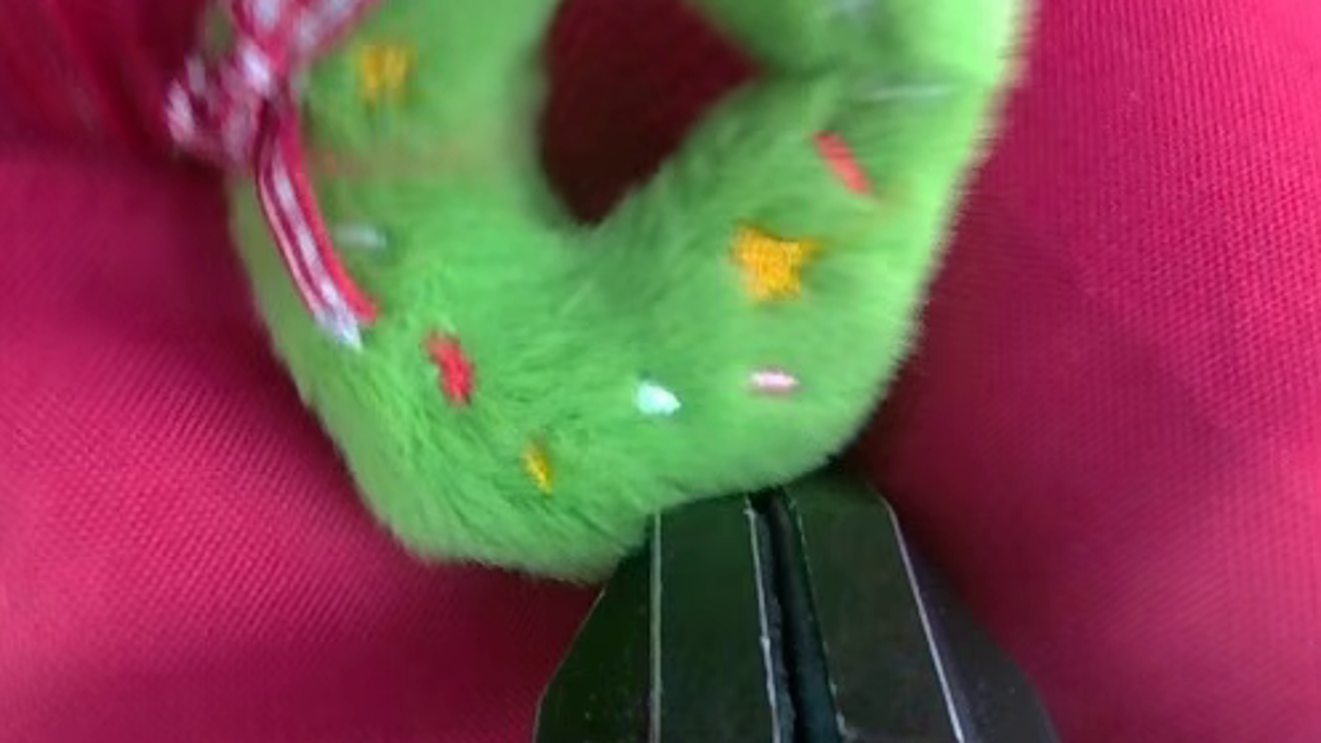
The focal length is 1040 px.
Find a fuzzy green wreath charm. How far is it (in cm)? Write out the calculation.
Pixel: (528, 376)
Edges: (235, 182), (965, 182)
Size in pixels = 965 - 235 = 730 px
Actual size ~ 5.5 cm
Distance from the camera = focal length * actual size / size in pixels = 1040 * 5.5 / 730 = 7.8 cm
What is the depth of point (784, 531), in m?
0.075
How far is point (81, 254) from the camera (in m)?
0.090
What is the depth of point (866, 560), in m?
0.071
